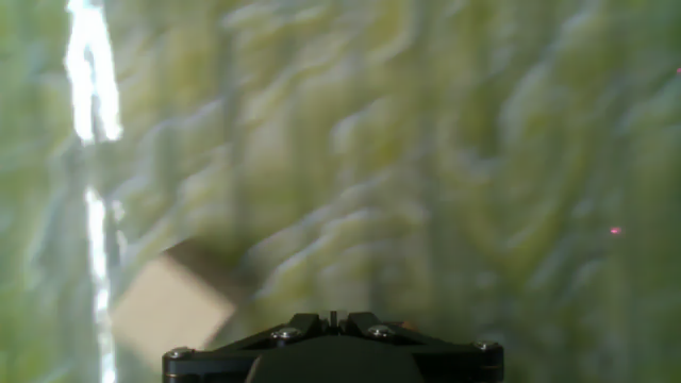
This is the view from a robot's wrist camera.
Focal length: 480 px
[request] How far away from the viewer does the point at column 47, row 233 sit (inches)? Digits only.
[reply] 11.7
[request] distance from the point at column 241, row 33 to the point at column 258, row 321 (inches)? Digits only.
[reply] 6.8
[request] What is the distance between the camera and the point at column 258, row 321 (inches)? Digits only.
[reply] 11.6
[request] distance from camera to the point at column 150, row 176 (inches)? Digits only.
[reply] 11.5
